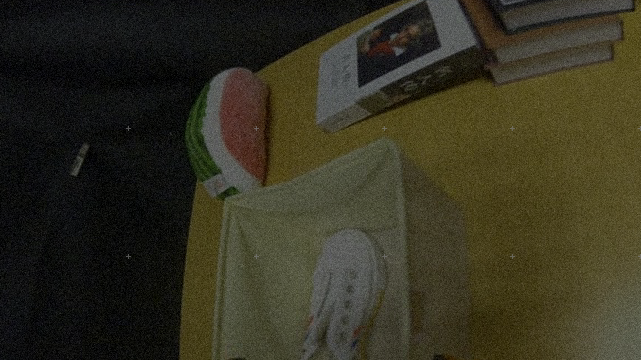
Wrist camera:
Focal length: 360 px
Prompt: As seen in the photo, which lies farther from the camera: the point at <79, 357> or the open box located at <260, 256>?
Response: The point at <79, 357>

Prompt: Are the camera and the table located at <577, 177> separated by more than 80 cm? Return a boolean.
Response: False

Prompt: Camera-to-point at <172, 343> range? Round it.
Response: 92 cm

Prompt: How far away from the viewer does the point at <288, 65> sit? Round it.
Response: 74 cm

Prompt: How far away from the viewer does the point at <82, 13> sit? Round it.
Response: 65 cm

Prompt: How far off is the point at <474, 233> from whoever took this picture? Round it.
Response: 36 cm

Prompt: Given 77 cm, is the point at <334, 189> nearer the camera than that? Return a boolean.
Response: True

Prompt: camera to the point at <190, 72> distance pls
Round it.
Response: 87 cm

